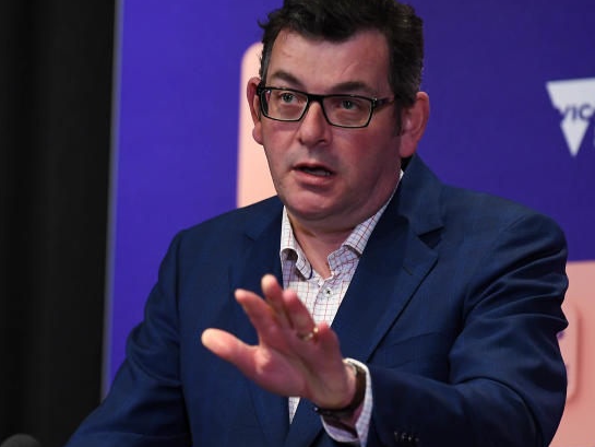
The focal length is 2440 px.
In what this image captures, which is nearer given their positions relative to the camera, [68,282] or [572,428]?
[572,428]

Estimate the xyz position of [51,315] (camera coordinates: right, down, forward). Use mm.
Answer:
(-789, 295, 7822)

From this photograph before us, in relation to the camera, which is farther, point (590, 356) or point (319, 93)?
point (590, 356)

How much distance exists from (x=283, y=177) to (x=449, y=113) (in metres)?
2.02

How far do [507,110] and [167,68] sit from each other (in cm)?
132

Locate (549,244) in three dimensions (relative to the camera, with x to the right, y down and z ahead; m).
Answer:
(0.44, 0.04, 4.29)

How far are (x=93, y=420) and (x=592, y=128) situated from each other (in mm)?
1920

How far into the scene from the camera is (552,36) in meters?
6.25

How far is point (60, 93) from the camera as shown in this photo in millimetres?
7836

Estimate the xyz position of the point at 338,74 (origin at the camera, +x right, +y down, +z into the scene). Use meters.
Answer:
(0.08, -0.27, 4.46)

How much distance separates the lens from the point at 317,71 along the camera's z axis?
447cm

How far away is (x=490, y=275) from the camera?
4.19m

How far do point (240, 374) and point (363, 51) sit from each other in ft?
2.09

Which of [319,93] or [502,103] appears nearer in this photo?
[319,93]

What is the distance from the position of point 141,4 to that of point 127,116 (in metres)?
0.34

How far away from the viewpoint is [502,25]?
6.39 m

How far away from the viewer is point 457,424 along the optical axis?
3.45 m

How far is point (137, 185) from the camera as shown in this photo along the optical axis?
7.28m

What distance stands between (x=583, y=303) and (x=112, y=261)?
1.80 m

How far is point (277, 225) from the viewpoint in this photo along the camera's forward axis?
4828 millimetres

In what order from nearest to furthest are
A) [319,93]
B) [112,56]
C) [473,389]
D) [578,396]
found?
[473,389] → [319,93] → [578,396] → [112,56]

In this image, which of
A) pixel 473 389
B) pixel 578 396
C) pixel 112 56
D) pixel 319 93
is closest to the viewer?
pixel 473 389

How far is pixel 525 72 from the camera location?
247 inches
